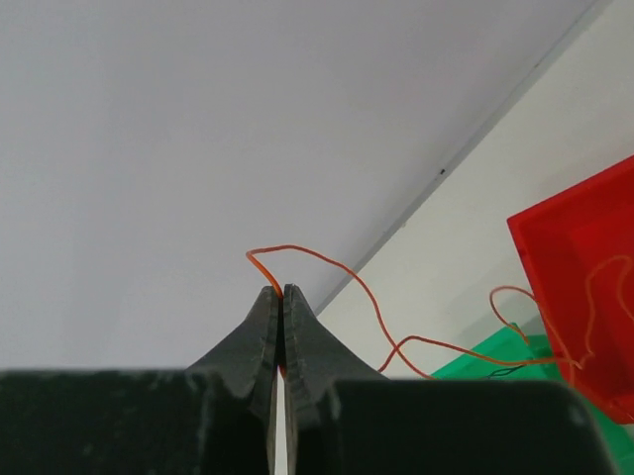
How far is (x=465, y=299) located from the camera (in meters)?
0.520

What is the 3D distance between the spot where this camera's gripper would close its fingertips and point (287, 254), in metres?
0.487

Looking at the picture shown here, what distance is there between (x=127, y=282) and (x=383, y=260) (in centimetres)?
37.0

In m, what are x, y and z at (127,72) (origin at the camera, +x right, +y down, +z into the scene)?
(-0.165, -0.143, 0.360)

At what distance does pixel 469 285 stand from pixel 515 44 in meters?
0.266

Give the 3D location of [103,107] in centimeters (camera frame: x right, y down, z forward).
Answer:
(-19.5, -11.9, 37.6)

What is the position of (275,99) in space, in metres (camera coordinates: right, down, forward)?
(-0.042, -0.138, 0.427)

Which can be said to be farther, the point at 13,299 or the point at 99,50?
the point at 13,299

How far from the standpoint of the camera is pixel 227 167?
0.476 metres

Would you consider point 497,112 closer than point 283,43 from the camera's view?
No

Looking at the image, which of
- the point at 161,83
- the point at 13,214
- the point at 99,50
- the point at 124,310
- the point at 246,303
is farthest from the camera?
the point at 246,303

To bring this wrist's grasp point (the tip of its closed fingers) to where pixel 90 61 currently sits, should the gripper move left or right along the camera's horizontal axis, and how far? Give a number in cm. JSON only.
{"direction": "left", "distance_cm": 17.8}

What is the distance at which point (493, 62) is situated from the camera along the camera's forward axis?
18.46 inches

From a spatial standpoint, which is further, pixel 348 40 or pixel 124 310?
pixel 124 310

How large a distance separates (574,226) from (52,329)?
68.0cm

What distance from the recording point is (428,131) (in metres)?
0.522

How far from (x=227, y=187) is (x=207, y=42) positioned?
17.4 cm

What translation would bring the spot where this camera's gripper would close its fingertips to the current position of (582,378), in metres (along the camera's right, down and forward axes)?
(0.215, 0.089, 0.191)

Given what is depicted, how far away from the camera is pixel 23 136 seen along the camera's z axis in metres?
0.373

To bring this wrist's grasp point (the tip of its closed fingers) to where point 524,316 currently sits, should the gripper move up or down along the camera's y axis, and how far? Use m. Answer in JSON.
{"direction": "down", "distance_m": 0.063}

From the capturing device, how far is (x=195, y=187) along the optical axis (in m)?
0.483

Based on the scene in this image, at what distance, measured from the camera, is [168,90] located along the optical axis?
385 millimetres

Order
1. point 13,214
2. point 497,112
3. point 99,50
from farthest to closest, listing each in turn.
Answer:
point 497,112 > point 13,214 > point 99,50

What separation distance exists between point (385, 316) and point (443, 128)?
27.3cm

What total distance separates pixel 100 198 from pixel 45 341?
0.326 meters

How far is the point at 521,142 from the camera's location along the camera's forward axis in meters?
0.477

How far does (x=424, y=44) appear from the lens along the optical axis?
43.0cm
